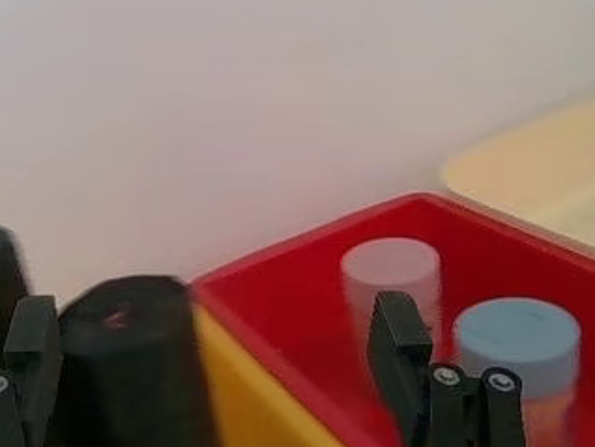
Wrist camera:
Depth to pixel <171, 156>, please. Round it. Tell me briefly. -> Pixel <171, 156> sits about 49 centimetres away.
If I'm looking through this camera, how far away is pixel <502, 260>? Round it. Tell me briefly. -> It's 44 centimetres away.
Please verify whether the lens is less than 68 centimetres from pixel <216, 83>. -> yes
what is distance of pixel <502, 309> to the camera
Round it. Tell me briefly. -> It's 33 centimetres away.
Pixel <565, 206> further away than pixel <4, 28>? -> yes
From this vantage point, how far off is pixel <253, 294>? Round it. Tell me briefly. -> The camera is 45 centimetres from pixel <253, 294>.
What is the distance between pixel <171, 156> and pixel <216, 83>, measured point to point? Round it. Tell me briefly. -> ~6 centimetres
